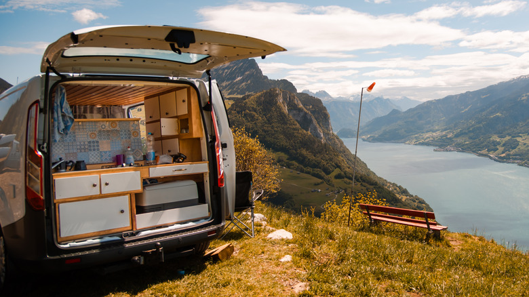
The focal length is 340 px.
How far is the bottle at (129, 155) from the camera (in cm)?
473.0
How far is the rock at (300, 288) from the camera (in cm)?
380.9
